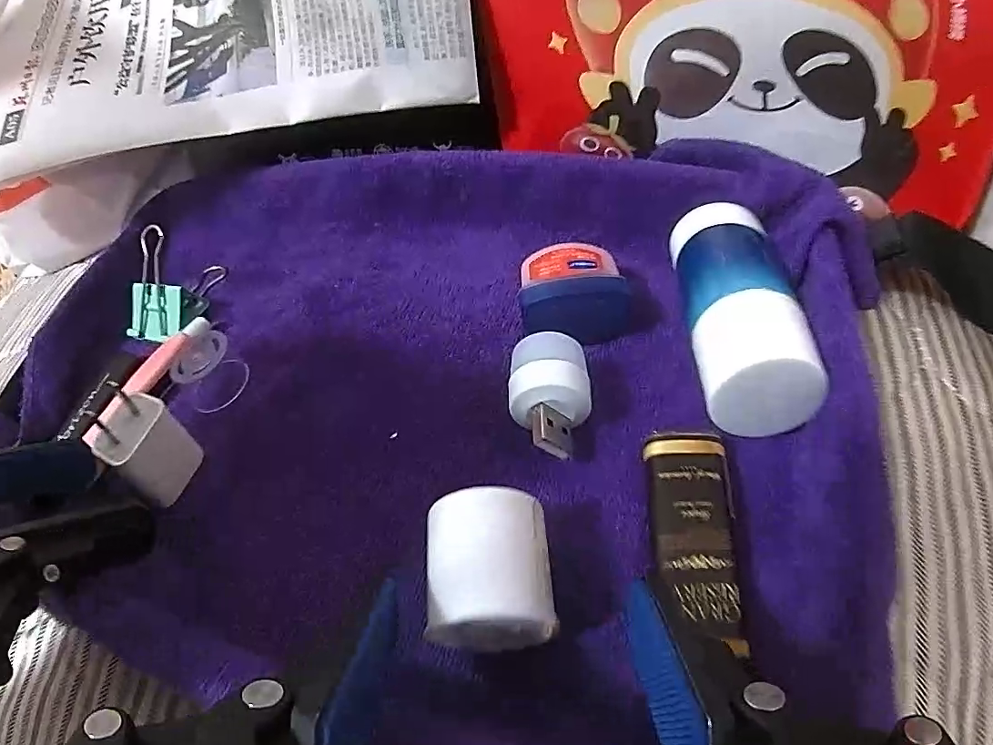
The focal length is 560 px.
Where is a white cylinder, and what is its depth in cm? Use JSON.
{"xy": [491, 568], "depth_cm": 11.8}
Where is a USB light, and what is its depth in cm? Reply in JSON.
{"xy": [547, 386], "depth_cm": 15.0}
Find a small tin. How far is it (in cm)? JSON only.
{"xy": [574, 290], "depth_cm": 17.3}
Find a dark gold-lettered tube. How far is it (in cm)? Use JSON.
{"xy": [692, 535], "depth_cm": 13.4}
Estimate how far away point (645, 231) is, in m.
0.200
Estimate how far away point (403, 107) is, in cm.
20.8
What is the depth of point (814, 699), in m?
0.098
